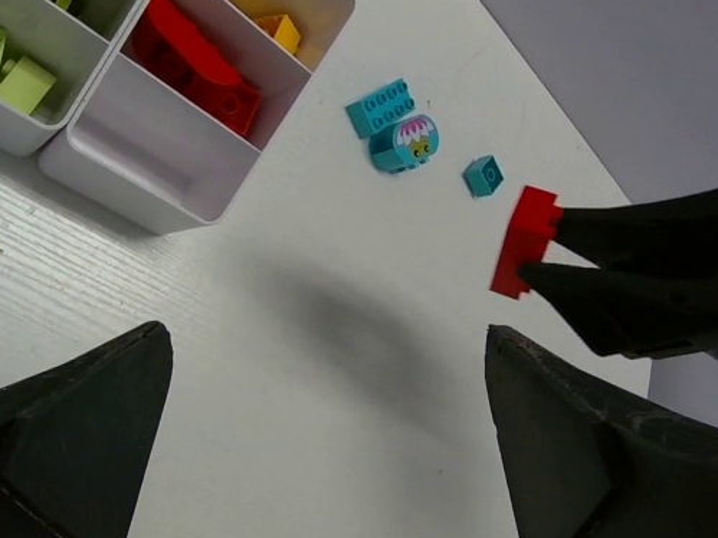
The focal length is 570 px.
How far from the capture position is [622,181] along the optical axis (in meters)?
0.843

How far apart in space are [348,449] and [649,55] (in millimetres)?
543

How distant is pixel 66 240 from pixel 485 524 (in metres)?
0.486

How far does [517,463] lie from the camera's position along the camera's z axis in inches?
4.72

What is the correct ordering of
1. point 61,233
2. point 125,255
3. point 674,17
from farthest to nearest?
point 674,17
point 125,255
point 61,233

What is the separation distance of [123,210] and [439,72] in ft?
1.219

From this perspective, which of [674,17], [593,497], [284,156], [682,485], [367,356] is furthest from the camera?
[674,17]

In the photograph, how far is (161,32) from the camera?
0.288 m

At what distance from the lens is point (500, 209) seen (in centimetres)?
64.1

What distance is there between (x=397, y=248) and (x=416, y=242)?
2.7 cm

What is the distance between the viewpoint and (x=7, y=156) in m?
0.321

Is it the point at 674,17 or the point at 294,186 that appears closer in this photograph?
the point at 294,186

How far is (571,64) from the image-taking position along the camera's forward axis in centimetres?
68.5

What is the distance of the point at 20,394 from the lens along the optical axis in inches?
3.63

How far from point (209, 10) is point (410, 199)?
11.25 inches

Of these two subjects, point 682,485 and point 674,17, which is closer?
point 682,485

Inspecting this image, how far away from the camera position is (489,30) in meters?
0.654

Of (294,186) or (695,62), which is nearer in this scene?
(294,186)

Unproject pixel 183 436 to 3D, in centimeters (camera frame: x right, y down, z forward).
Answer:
(-11.9, 11.4, 37.9)

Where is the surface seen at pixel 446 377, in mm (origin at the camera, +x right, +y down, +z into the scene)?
(87, 108, 561)

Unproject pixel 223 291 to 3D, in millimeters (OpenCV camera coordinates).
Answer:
(-98, 16, 407)

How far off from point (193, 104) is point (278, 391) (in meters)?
0.227

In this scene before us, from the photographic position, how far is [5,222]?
1.043ft
